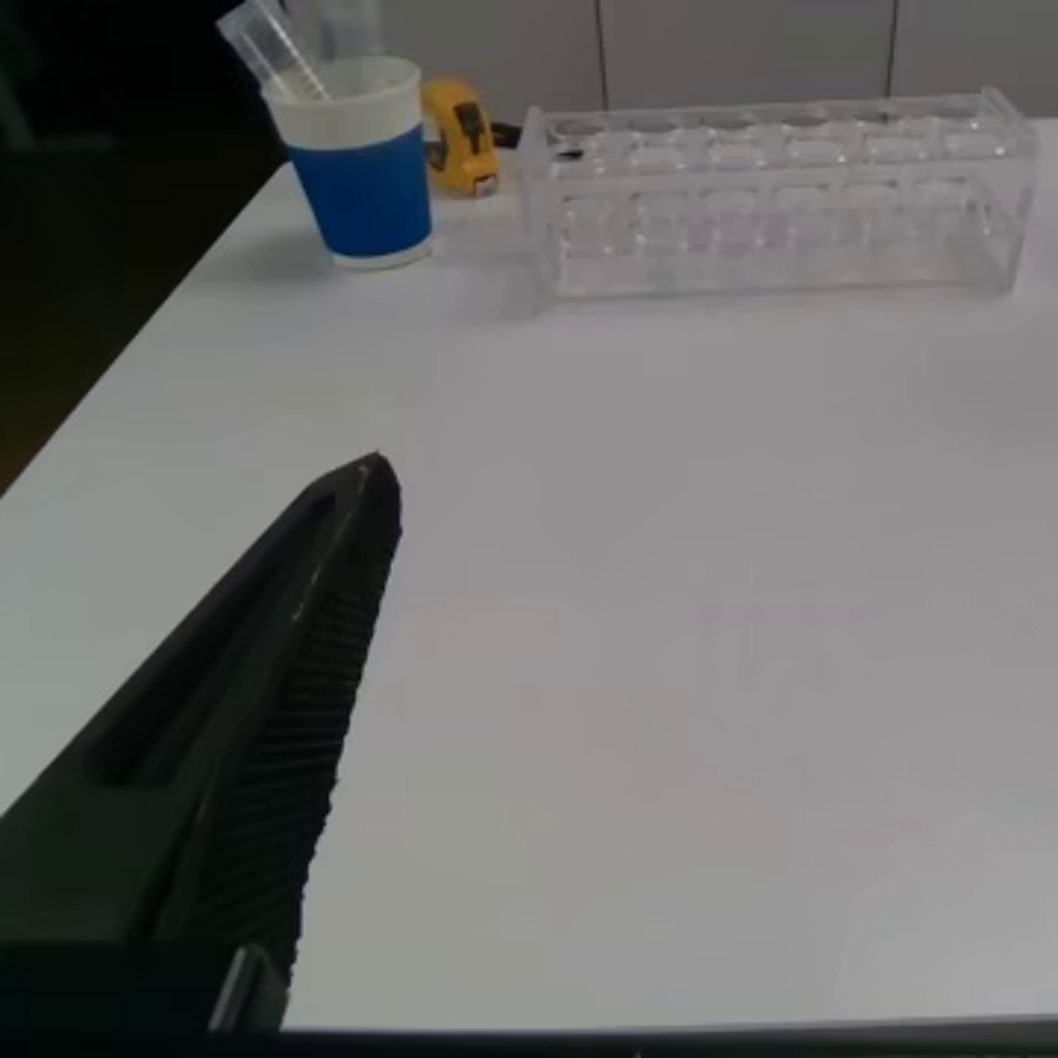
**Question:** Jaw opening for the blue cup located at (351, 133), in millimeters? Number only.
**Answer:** 64

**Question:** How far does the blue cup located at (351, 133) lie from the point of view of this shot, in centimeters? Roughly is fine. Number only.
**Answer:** 46

